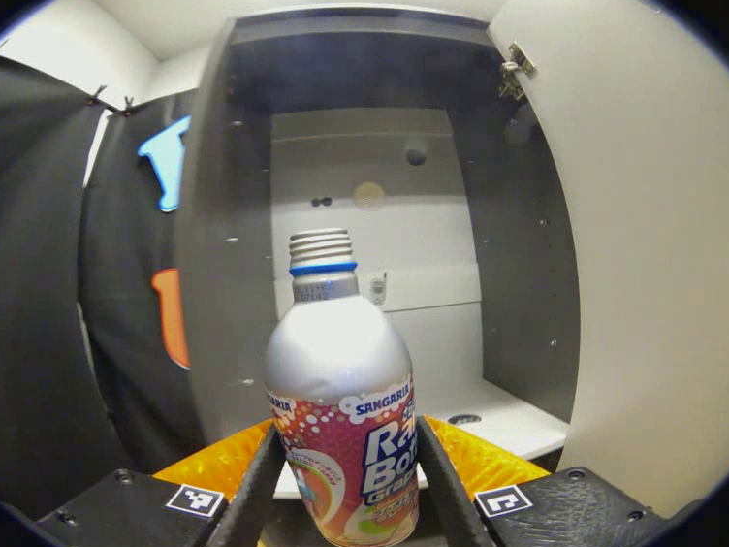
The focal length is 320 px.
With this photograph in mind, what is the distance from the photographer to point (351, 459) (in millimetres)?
94

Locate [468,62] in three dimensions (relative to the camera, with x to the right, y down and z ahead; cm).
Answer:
(15.4, -35.3, 33.6)

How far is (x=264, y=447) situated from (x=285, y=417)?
0.027m

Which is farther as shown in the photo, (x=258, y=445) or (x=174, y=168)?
(x=174, y=168)

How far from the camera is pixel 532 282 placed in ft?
1.127

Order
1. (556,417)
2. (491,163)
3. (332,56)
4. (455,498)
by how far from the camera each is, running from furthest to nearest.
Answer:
(491,163) > (332,56) > (556,417) > (455,498)

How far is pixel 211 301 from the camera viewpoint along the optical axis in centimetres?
23.7

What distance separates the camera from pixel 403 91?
455 millimetres

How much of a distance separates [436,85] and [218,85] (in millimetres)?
359

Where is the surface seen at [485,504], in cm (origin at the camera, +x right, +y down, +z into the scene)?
(3.6, 7.6, 6.1)

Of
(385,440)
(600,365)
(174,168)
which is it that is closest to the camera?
(385,440)

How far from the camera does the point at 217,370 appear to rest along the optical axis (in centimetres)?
22.2

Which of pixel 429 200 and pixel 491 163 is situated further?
pixel 429 200

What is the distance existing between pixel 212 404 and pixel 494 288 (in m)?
0.418

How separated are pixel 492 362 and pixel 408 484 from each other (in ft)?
1.317

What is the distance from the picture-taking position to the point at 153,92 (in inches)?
27.58

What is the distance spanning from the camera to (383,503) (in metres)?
0.100

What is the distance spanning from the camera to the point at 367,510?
9.8 centimetres

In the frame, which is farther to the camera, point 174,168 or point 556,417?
point 174,168

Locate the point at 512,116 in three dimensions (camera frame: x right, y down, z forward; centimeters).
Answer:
(19.1, -23.1, 32.0)

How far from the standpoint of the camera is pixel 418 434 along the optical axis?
12.4 cm

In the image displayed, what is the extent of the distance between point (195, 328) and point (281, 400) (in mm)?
143

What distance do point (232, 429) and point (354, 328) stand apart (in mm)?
198
